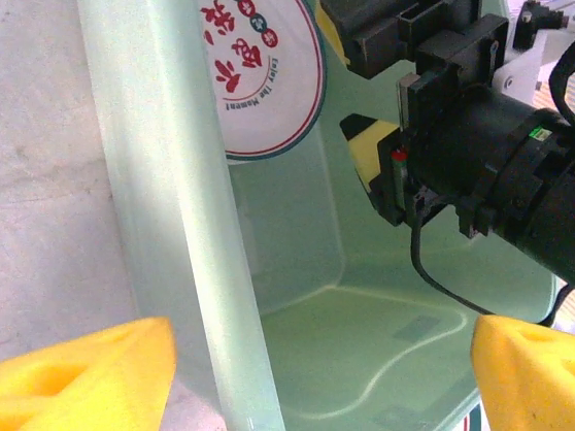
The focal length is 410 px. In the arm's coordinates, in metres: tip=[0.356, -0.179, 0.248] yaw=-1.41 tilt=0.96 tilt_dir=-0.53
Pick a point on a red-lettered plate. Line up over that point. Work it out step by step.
Red-lettered plate: pixel (265, 55)
Going straight down, the gripper lands at: (239, 326)
Gap right in the picture ≈ 0.100 m
Gap up in the picture ≈ 0.192 m
Picture right, in the arm's axes = (cos(yaw), sin(yaw)) = (cos(-1.41), sin(-1.41)) = (0.160, -0.987)
Picture up, in the arm's axes = (-sin(yaw), cos(yaw)) = (0.987, 0.160)
Move = gap right · picture right + gap up · picture up = 0.100 · (0.160, -0.987) + 0.192 · (0.987, 0.160) = (0.206, -0.068) m
New position = tip + move = (0.356, -0.179) + (0.206, -0.068) = (0.562, -0.247) m
Length of the move = √(0.206² + (-0.068)²) = 0.217 m
Lined up before the move (within 0.02 m)? 0.217 ≥ 0.02, so no
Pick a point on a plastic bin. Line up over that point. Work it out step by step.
Plastic bin: pixel (365, 347)
Going straight down, the gripper lands at: (239, 326)
Gap right in the picture ≈ 0.137 m
Gap up in the picture ≈ -0.028 m
Picture right, in the arm's axes = (cos(yaw), sin(yaw)) = (cos(-1.41), sin(-1.41)) = (0.160, -0.987)
Picture up, in the arm's axes = (-sin(yaw), cos(yaw)) = (0.987, 0.160)
Move = gap right · picture right + gap up · picture up = 0.137 · (0.160, -0.987) + (-0.028) · (0.987, 0.160) = (-0.006, -0.140) m
New position = tip + move = (0.356, -0.179) + (-0.006, -0.140) = (0.350, -0.319) m
Length of the move = √((-0.006)² + (-0.140)²) = 0.140 m
Lined up before the move (within 0.02 m)? 0.140 ≥ 0.02, so no
